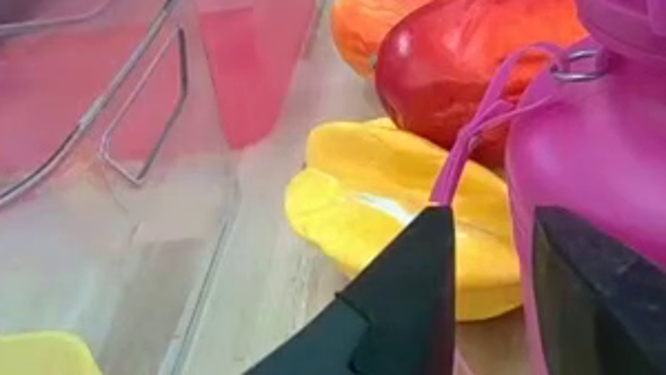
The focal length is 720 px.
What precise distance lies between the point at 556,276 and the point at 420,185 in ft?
0.48

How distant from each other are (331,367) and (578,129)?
6.5 centimetres

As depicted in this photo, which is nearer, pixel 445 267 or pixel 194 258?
pixel 445 267

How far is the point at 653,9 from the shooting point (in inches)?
3.13

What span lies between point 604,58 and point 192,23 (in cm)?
21.0

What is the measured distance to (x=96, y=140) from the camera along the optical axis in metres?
0.38

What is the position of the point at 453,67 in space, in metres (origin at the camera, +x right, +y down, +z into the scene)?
(0.038, -0.037, 0.219)

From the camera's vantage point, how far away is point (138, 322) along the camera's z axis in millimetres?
299

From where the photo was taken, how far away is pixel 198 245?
1.073 feet

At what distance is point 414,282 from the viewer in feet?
0.26

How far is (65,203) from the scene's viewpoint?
37.5 centimetres

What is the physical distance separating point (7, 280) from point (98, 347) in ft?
0.23

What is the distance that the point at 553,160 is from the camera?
0.364 ft

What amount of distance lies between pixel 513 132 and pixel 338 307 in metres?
0.06

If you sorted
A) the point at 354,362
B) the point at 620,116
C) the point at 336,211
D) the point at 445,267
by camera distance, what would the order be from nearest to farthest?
the point at 354,362 < the point at 445,267 < the point at 620,116 < the point at 336,211

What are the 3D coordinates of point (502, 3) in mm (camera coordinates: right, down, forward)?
(54, -59, 220)

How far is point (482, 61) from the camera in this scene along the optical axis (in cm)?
21.5

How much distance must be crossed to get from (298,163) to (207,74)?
0.223ft

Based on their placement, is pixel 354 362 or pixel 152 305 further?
pixel 152 305

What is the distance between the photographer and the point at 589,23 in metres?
0.10

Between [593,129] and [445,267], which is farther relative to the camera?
[593,129]

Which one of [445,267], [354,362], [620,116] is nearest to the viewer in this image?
[354,362]

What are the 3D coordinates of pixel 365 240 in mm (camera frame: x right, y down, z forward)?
(11, 17, 237)
